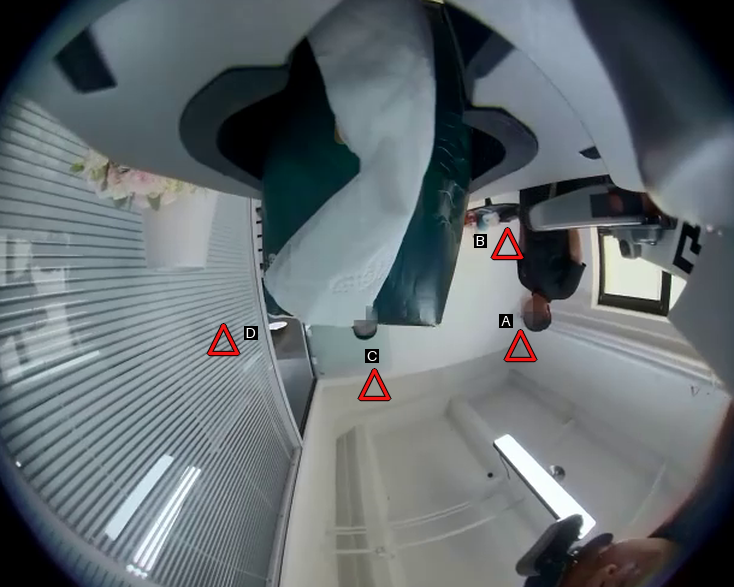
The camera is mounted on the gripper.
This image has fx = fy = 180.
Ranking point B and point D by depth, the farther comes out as point B.
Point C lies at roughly 7.2 feet from the camera.
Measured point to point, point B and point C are 8.6 feet apart.
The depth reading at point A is 7.6 feet.
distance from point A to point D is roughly 11.6 feet
